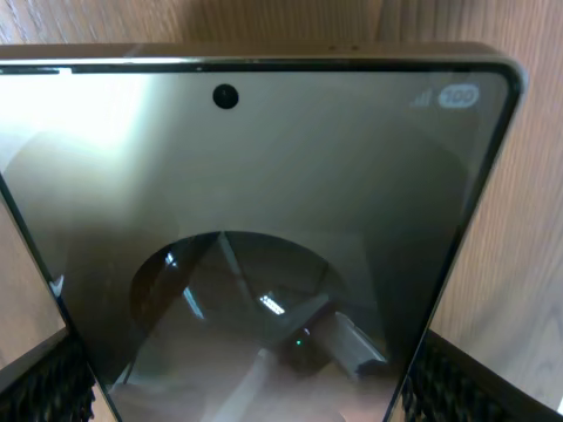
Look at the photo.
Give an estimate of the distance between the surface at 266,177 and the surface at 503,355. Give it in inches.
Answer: The vector from the surface at 266,177 to the surface at 503,355 has a length of 22.1 in.
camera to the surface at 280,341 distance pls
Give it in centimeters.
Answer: The surface at 280,341 sits 8.6 cm from the camera.
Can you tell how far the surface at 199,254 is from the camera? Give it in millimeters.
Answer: Relative to the camera, the surface at 199,254 sits at a depth of 73 mm.
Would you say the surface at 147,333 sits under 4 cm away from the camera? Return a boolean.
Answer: False
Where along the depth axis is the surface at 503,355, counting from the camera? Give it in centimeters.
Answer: The surface at 503,355 has a depth from the camera of 50.6 cm.
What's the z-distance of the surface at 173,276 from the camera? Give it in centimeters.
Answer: Relative to the camera, the surface at 173,276 sits at a depth of 7.6 cm.
